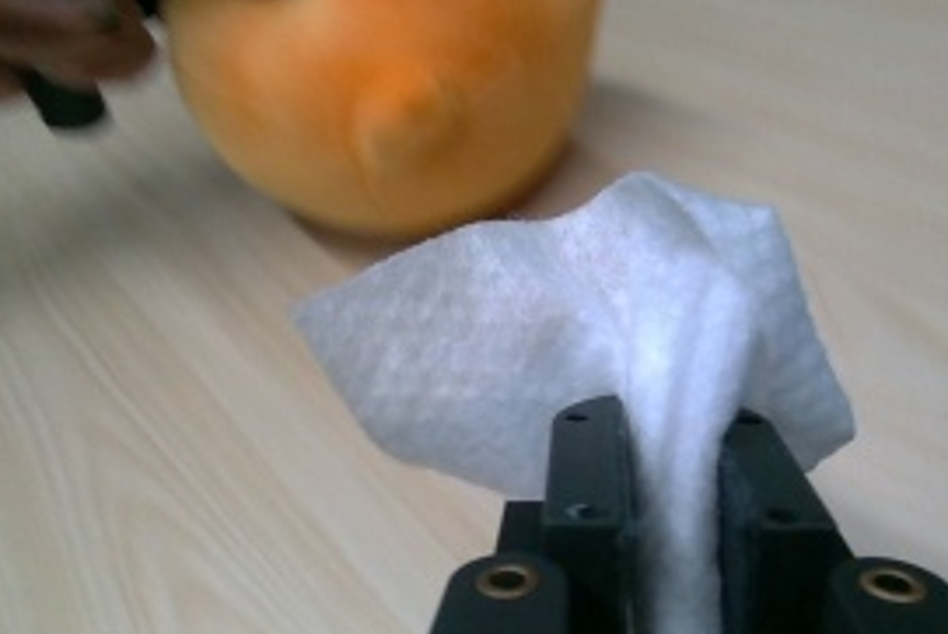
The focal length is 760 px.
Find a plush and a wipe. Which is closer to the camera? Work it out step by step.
Plush: pixel (383, 96), depth ≈ 21.1 cm
Wipe: pixel (627, 299), depth ≈ 10.6 cm
Depths: 10.6 < 21.1
Closer to the camera: wipe
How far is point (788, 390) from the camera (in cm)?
11.2
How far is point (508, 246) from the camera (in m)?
0.112
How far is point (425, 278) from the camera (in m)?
0.111
